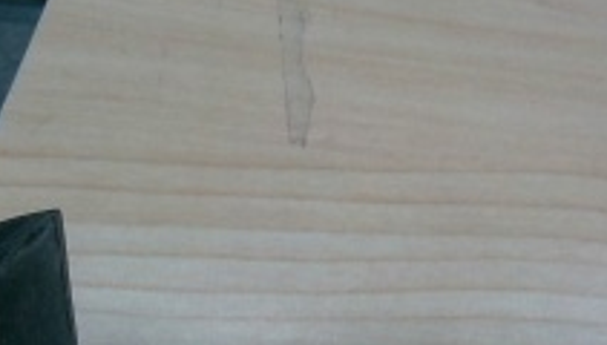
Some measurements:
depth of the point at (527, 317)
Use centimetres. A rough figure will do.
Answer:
15 centimetres
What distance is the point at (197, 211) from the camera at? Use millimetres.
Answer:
157 millimetres
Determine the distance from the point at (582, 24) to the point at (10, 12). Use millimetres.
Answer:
1207 millimetres
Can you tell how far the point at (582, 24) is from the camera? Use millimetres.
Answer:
242 millimetres
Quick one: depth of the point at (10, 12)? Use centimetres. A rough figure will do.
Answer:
122 centimetres
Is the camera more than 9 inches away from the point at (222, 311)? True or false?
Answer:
false
